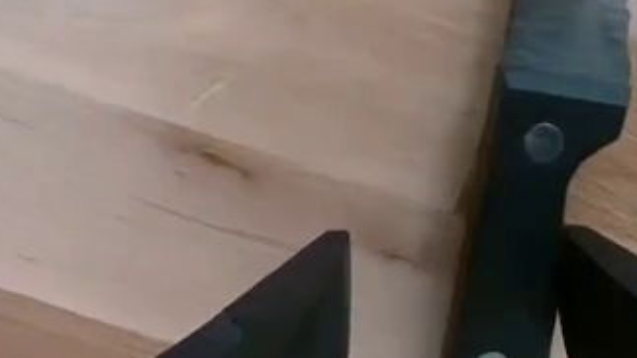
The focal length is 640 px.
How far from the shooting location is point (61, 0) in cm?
8.3

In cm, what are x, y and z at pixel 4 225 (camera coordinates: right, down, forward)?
(-4.4, 0.6, 9.6)

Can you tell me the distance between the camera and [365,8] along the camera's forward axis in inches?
2.95

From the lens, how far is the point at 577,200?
0.081m

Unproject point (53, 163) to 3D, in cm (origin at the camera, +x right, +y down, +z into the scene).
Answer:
(-3.6, -0.2, 9.1)

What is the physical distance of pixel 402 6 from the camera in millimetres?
75

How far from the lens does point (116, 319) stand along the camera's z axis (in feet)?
0.320

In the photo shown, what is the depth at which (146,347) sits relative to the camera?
3.89 inches

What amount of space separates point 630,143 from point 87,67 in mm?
70

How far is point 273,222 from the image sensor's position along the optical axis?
87 mm

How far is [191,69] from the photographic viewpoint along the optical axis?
82 mm

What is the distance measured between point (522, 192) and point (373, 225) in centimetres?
2.0

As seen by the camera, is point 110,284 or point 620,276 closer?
point 620,276

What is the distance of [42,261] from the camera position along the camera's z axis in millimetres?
97

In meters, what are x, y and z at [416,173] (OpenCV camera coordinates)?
(0.013, -0.001, 0.082)

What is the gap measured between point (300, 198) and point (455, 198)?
0.020 metres

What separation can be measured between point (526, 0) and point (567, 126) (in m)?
0.016

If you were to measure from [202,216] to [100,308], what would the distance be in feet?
0.074
